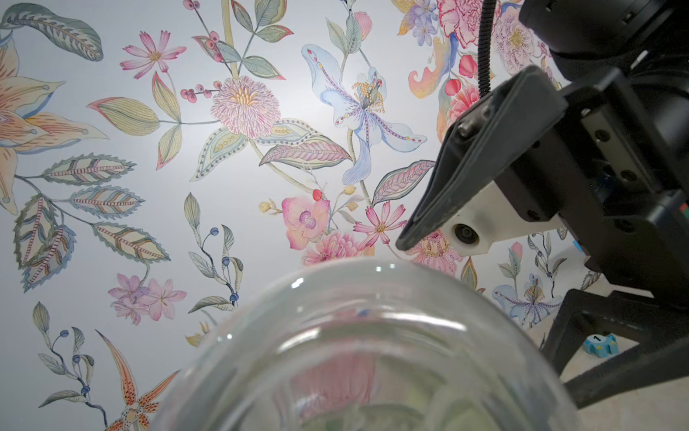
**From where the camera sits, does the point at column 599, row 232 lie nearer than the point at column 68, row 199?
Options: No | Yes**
Yes

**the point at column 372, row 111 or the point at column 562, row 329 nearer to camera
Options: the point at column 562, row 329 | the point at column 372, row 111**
the point at column 562, row 329

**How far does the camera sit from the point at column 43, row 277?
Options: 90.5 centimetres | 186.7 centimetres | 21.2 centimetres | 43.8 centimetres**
43.8 centimetres

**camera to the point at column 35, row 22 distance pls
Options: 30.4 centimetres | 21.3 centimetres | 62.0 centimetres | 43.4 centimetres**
43.4 centimetres

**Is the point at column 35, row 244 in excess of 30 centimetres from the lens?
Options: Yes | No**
Yes

